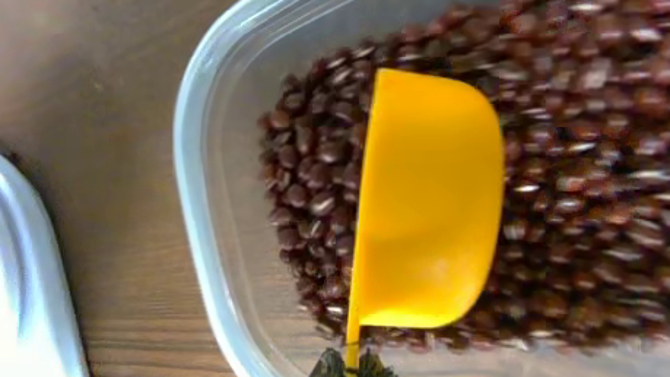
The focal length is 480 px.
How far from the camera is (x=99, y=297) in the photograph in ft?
0.956

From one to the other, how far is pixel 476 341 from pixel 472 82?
7.1cm

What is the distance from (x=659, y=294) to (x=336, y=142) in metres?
0.090

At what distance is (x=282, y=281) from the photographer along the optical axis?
0.716ft

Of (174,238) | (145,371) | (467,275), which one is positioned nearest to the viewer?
(467,275)

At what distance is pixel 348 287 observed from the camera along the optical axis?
133 millimetres

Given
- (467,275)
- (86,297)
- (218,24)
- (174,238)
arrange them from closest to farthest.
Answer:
1. (467,275)
2. (218,24)
3. (174,238)
4. (86,297)

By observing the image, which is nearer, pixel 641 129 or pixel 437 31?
pixel 641 129

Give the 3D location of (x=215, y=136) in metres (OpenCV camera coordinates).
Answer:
(-0.034, -0.015, 0.138)

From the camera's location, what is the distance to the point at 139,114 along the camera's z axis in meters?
0.260

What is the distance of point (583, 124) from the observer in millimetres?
113

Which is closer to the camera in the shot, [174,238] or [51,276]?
[174,238]

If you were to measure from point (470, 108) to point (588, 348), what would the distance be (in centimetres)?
6.6

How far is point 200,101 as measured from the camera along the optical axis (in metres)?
0.133

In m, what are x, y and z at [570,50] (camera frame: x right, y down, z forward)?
(0.058, -0.034, 0.114)

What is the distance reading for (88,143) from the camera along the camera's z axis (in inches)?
11.24

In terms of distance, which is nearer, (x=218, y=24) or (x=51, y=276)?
(x=218, y=24)

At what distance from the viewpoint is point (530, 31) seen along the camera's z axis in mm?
120

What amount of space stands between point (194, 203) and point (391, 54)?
2.77 inches

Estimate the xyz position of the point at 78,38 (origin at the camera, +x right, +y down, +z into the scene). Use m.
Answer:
(-0.149, -0.087, 0.283)

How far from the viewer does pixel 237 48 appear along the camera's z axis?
0.128m

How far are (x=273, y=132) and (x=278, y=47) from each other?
1.09 inches

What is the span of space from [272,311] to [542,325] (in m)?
0.135
